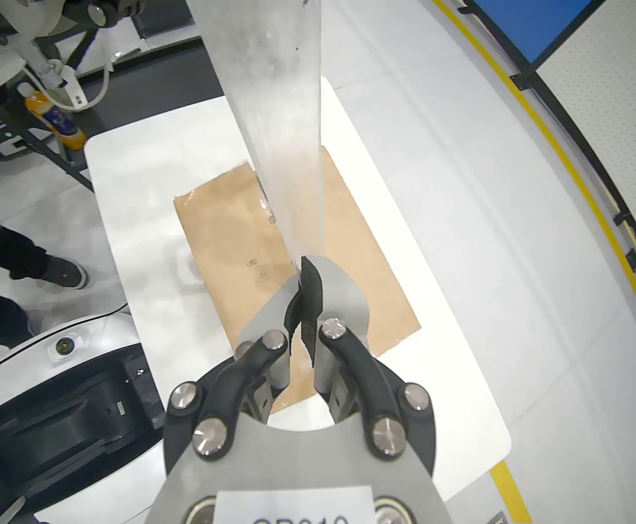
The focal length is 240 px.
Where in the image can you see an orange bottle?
(51, 116)

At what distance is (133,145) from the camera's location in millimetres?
507

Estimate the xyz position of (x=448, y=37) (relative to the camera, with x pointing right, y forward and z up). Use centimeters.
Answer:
(104.5, 162.8, 170.8)

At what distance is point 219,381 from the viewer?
0.231ft

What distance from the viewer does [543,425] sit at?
1.085 meters

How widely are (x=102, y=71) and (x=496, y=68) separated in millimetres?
2409

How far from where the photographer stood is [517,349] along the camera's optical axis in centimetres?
115.4

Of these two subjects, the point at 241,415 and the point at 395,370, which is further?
the point at 395,370

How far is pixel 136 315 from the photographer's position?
0.435m

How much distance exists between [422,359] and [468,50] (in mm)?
2328

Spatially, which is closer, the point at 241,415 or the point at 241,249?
the point at 241,415

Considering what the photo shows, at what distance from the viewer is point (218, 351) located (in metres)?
0.439

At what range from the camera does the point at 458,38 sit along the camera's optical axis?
5.377 feet

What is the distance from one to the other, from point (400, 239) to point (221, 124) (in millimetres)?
486

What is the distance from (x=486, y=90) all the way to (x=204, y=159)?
203.5cm

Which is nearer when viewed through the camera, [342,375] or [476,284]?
[342,375]

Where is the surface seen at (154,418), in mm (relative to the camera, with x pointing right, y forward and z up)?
(-433, 657, -433)

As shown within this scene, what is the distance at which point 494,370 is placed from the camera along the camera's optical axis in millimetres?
1119
